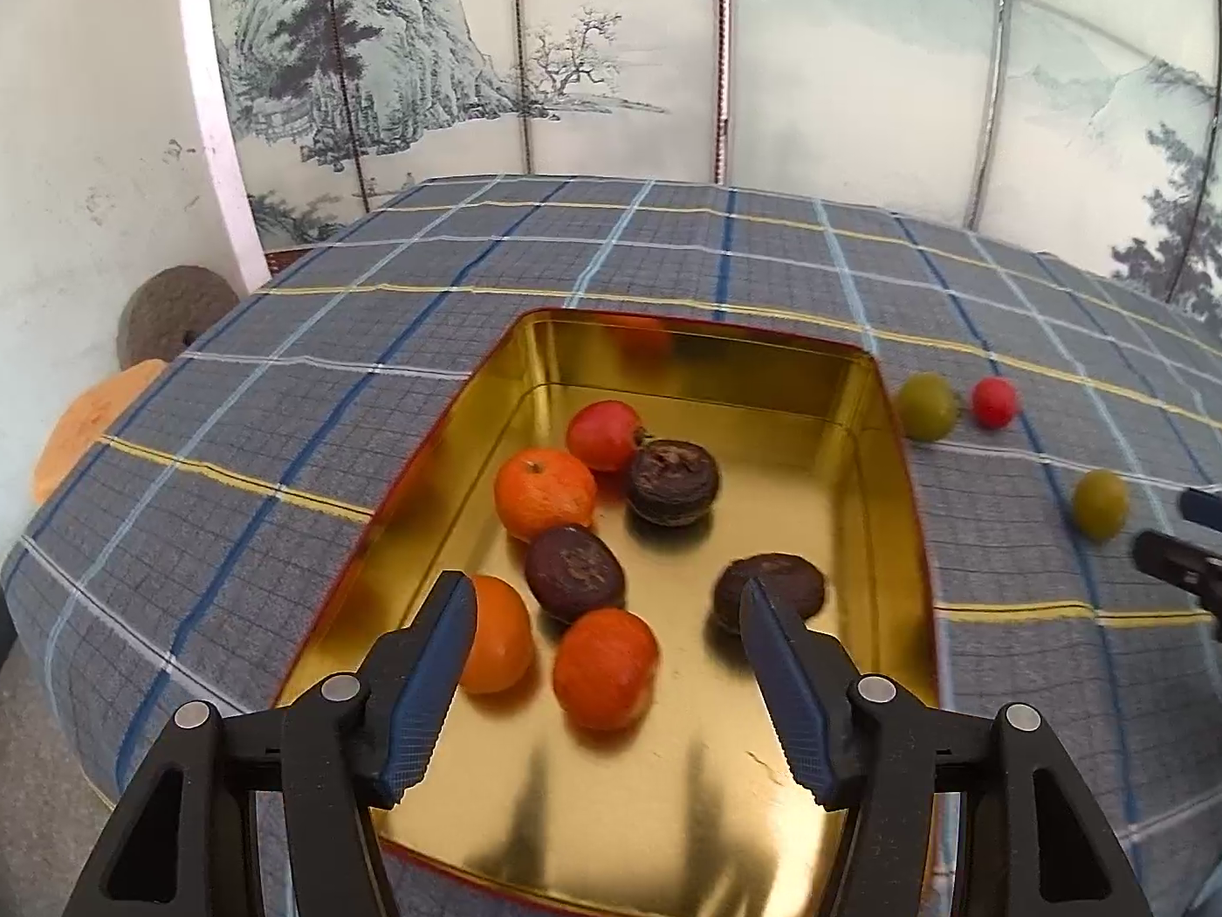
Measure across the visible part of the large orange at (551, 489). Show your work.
Real size ≈ 3.9 cm
Edge pixels: (495, 503), (593, 479)
Apparent size = √((593 − 495)² + (503 − 479)²) = 101 px
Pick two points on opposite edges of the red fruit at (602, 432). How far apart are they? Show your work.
Real size ≈ 3.0 cm
Edge pixels: (573, 417), (634, 450)
Apparent size = √((634 − 573)² + (450 − 417)²) = 69 px
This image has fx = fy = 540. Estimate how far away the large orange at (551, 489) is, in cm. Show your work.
Depth = focal length × real size ÷ apparent size = 540 × 3.9 ÷ 101 = 20.9 cm
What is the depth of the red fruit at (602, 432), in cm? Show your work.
Depth = focal length × real size ÷ apparent size = 540 × 3.0 ÷ 69 = 23.5 cm
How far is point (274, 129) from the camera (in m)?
1.130
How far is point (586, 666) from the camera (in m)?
0.142
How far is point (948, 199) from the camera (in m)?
0.769
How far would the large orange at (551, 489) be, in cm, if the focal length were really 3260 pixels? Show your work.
Depth = focal length × real size ÷ apparent size = 3260 × 3.9 ÷ 101 = 125.9 cm
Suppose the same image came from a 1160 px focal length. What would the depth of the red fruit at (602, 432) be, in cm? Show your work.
Depth = focal length × real size ÷ apparent size = 1160 × 3.0 ÷ 69 = 50.4 cm
